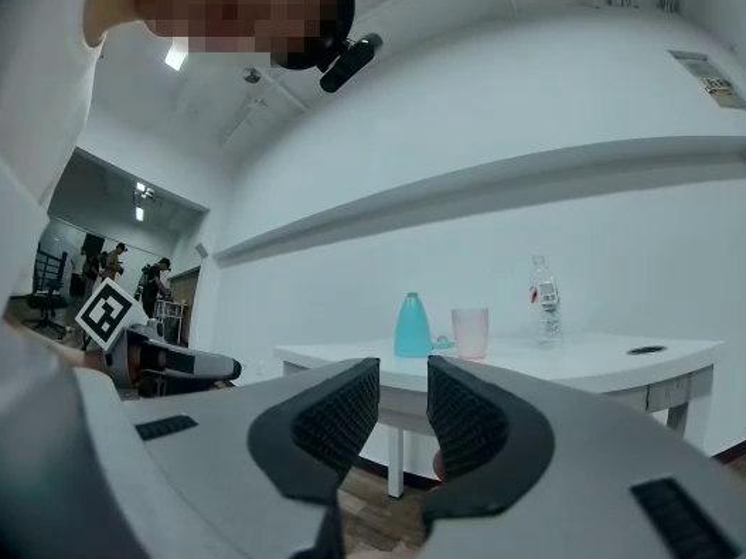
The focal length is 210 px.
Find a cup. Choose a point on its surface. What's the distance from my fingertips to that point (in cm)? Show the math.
Where the fingertips would meet: pixel (387, 353), depth: about 10.7 cm
Cup: pixel (470, 333), depth: about 38.3 cm
Forward = object depth - fingertip depth = 38.3 - 10.7 = 27.6 cm
Right of the fingertips: about 14.1 cm
Down from the fingertips: about 10.1 cm
Distance = sqrt(forward^2 + right^2 + down^2) = sqrt(27.6^2 + 14.1^2 + 10.1^2) = 32.6 cm
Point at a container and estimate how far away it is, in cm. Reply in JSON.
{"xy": [411, 326], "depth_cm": 43.8}
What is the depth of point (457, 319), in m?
0.405
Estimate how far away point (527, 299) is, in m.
0.781
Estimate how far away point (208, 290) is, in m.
2.331
